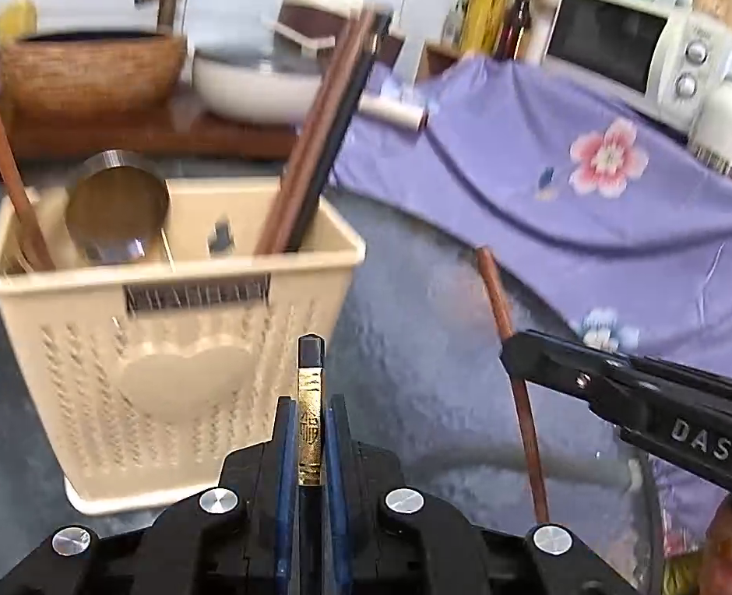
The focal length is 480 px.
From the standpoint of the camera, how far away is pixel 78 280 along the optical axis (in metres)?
0.133

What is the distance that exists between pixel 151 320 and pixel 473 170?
2.599ft

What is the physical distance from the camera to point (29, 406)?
0.818 feet

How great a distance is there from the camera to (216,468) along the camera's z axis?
23.4cm

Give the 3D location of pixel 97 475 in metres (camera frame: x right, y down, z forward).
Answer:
(-0.129, 0.089, 0.196)

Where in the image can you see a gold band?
(311,409)

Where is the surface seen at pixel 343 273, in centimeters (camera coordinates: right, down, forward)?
(-0.9, -0.9, 18.6)

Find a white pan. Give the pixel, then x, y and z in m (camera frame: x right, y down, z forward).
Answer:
(260, 89), at (-0.176, -0.359, 0.756)

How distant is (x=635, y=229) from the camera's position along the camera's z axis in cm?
70.5

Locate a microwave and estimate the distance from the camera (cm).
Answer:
(626, 51), 80.9 cm

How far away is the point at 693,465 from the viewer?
107mm

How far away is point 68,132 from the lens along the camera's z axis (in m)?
0.638

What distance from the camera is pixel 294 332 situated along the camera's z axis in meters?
0.193

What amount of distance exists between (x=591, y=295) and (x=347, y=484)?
0.743 meters

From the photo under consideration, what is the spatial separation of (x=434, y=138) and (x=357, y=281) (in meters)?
0.492

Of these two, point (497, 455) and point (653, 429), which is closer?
point (653, 429)

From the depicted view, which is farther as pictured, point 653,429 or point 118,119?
point 118,119

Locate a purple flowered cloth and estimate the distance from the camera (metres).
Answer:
(587, 198), 0.790 metres

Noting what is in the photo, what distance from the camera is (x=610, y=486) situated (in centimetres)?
32.4

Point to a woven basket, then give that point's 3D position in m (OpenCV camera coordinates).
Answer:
(93, 70), at (-0.435, -0.371, 0.620)

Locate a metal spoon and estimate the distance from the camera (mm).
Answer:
[117,206], 178 mm

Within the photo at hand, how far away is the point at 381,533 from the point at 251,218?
182mm

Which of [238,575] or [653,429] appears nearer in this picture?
[238,575]
